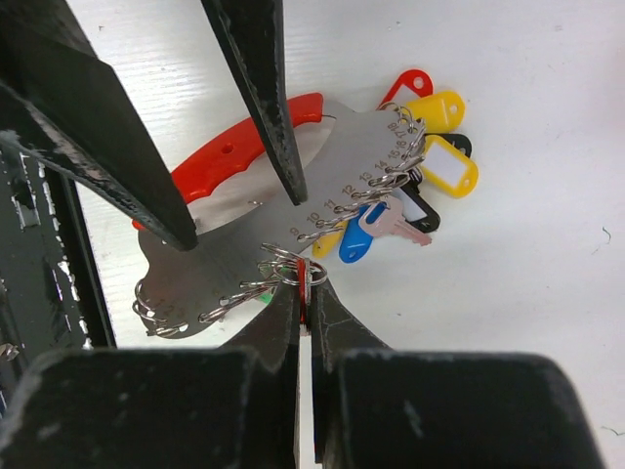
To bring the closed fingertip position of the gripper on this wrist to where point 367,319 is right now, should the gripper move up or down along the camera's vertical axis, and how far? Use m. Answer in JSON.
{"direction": "down", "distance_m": 0.034}

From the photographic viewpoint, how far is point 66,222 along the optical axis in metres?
0.212

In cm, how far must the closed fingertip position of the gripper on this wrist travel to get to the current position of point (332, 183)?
4.2

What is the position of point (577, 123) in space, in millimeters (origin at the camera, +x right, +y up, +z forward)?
(153, 65, 218)

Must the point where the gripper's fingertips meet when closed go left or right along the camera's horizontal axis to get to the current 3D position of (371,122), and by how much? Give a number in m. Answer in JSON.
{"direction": "right", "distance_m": 0.029}

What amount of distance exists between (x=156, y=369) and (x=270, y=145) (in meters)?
0.071

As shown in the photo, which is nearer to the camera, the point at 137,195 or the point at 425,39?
the point at 137,195

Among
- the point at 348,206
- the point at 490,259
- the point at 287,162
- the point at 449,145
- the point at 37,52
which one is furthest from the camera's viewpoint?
the point at 490,259

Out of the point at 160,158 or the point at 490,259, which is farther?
the point at 490,259

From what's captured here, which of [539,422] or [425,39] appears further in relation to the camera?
[425,39]

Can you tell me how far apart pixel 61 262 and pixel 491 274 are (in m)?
0.253

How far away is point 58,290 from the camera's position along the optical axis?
21.7 centimetres

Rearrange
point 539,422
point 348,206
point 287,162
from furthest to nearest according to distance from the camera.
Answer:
point 348,206
point 287,162
point 539,422

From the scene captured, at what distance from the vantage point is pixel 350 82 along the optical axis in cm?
20.8

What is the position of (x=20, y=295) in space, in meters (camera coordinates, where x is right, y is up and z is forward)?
(-0.168, -0.034, 0.217)

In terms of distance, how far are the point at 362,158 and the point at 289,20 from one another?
9.4 cm

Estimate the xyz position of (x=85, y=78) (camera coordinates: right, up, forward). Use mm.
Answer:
(-54, 38, 90)

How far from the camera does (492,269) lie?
0.755 ft

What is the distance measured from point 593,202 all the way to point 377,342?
0.216 m

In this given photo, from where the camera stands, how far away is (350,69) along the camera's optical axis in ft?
0.680

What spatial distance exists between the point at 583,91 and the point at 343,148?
15.4 cm

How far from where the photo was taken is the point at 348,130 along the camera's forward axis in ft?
0.583

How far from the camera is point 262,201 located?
0.216m

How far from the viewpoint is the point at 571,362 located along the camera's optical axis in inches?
9.56

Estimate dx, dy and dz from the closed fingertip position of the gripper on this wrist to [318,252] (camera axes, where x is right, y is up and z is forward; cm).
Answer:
(0.5, 0.7, 6.4)

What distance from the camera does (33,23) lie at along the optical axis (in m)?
0.077

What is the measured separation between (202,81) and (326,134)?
0.072 metres
